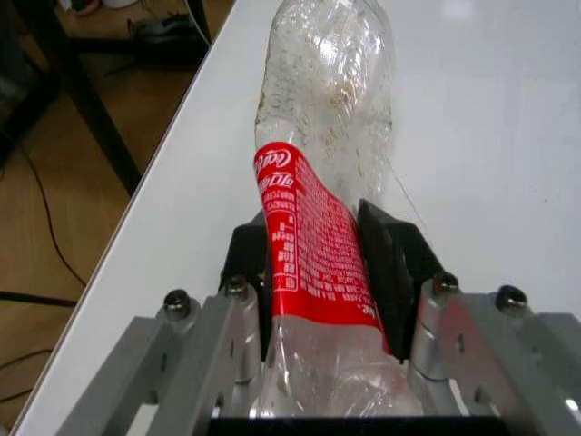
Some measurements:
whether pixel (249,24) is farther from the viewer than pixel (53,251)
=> no
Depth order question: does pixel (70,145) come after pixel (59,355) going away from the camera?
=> yes
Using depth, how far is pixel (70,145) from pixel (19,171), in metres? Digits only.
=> 0.224
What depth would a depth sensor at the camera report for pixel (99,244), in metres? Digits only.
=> 1.104
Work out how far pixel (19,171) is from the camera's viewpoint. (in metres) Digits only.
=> 1.323
